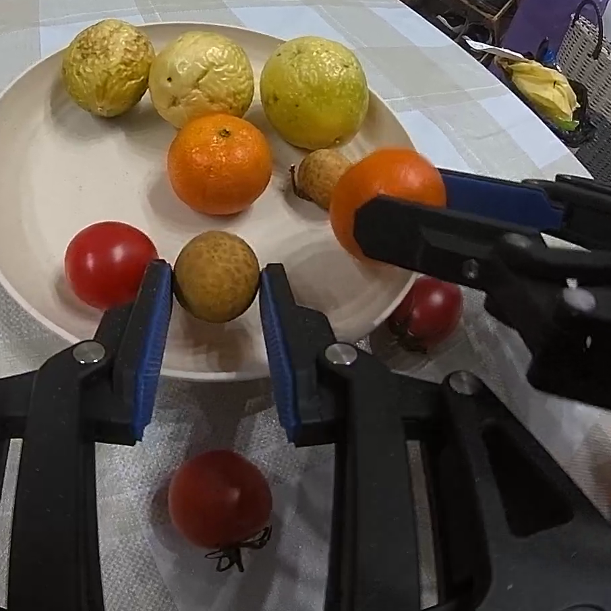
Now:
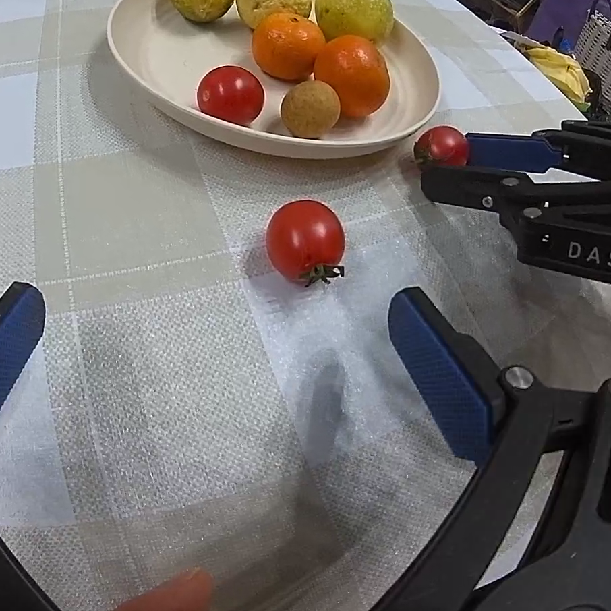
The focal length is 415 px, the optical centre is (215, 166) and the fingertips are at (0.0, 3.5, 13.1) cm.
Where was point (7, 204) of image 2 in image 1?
out of view
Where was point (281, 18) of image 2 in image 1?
[205, 129]
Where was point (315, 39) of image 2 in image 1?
[252, 158]
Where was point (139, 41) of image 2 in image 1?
[23, 156]
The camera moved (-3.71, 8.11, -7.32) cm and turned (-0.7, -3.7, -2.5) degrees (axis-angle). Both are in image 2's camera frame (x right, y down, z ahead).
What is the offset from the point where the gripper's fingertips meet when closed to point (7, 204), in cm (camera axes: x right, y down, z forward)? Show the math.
Same point in image 1: out of view, so can't triangulate
Depth by eye ~ 19.8 cm
Right of the camera ~ -10.9 cm
Down from the camera ~ 2.0 cm
Offset = (right, down, depth) - fingertips = (-10.9, 2.0, 19.8) - (0.0, 3.5, 13.1) = (-10.9, -1.5, 6.7) cm
Between the fingers? no
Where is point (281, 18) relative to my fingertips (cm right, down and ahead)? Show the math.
Same point in image 1: (205, 129)
Lens distortion: too large to triangulate
Depth by eye ~ 26.9 cm
Right of the camera ~ 4.5 cm
Down from the camera ~ -10.1 cm
Offset = (right, down, depth) - fingertips = (4.5, -10.1, 26.9) - (0.0, 3.5, 13.1) = (4.5, -13.6, 13.8) cm
Between the fingers? no
